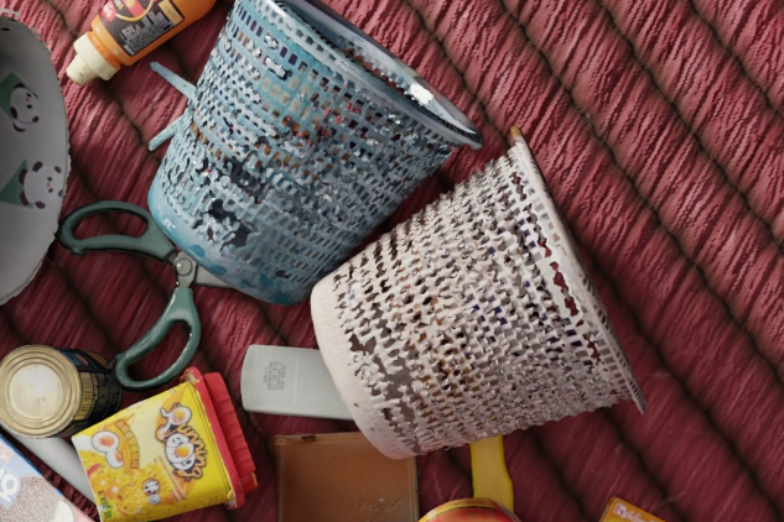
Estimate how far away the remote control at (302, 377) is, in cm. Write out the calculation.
Edges: (241, 400), (347, 409)
Actual size across the line of sight: about 9.0 cm
Size in the image = sqrt((347 - 241)^2 + (409 - 400)^2) = 106 px
Focal length: about 1140 px
Depth = focal length * actual size / size in the image = 1140 * 9.0 / 106 = 96.8 cm
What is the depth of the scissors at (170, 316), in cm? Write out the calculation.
Edges: (98, 201), (173, 379)
Actual size across the line of sight: about 16.5 cm
Size in the image = sqrt((173 - 98)^2 + (379 - 201)^2) = 193 px
Depth = focal length * actual size / size in the image = 1140 * 16.5 / 193 = 97.5 cm
